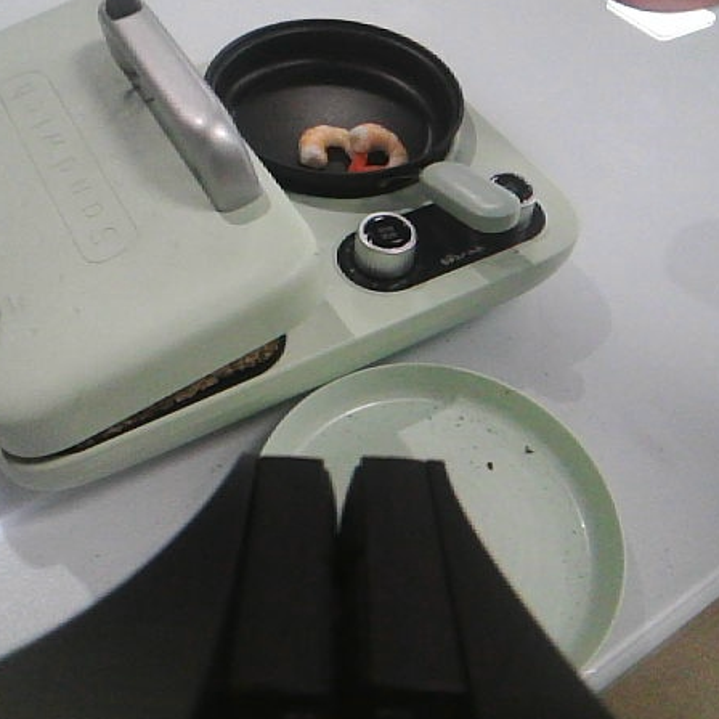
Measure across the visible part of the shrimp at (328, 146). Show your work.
Real span ≈ 3.3 cm
Endpoints: (299, 146), (349, 146)
Span in the image = 349 - 299 = 50 px
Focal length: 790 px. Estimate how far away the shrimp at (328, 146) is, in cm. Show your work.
Distance = focal length * real span / span in the image = 790 * 3.3 / 50 = 52.1 cm
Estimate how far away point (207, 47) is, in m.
0.654
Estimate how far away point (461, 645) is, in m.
0.073
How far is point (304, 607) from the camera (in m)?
0.079
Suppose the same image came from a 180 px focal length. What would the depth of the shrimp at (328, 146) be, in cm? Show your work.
Distance = focal length * real span / span in the image = 180 * 3.3 / 50 = 11.9 cm
